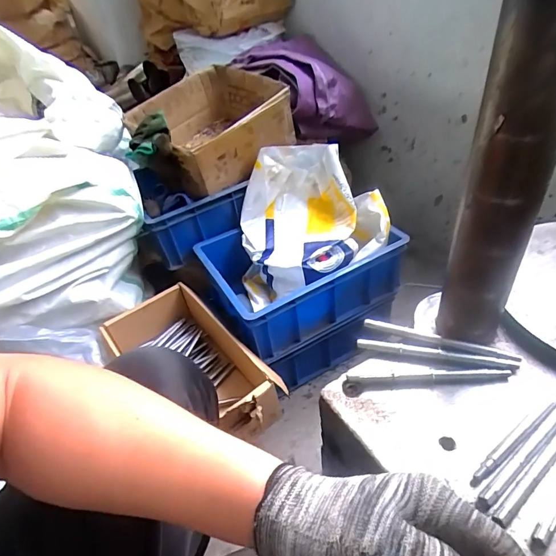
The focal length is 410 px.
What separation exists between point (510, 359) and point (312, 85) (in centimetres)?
81.0

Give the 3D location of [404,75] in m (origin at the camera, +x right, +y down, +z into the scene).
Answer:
(0.320, -0.511, 1.024)

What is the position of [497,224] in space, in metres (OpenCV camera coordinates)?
(0.191, -0.046, 0.351)

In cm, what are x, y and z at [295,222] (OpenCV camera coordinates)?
(4.2, -13.4, 97.2)

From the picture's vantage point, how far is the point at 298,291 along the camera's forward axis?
2.508 feet

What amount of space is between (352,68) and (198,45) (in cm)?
47.1

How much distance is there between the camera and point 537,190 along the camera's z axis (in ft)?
1.071

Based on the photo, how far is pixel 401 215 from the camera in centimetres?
125.3

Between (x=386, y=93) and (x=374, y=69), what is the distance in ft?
0.460

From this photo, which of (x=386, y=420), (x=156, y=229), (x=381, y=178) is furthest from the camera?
(x=381, y=178)

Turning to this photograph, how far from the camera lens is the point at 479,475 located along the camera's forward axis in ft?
1.130

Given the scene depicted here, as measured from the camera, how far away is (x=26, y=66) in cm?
84.5

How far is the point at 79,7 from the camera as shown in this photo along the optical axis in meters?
2.049

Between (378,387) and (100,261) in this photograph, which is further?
(100,261)

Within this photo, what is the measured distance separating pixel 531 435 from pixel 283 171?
0.692m

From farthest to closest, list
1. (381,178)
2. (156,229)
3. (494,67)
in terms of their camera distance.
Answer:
(381,178), (156,229), (494,67)

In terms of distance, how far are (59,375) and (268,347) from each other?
1.663 ft

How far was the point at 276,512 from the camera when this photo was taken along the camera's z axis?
0.811 feet

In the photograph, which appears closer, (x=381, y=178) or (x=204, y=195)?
(x=204, y=195)

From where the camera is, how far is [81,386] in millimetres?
328

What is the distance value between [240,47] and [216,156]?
0.551 meters

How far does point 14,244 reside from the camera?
2.498 ft

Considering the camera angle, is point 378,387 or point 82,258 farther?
point 82,258
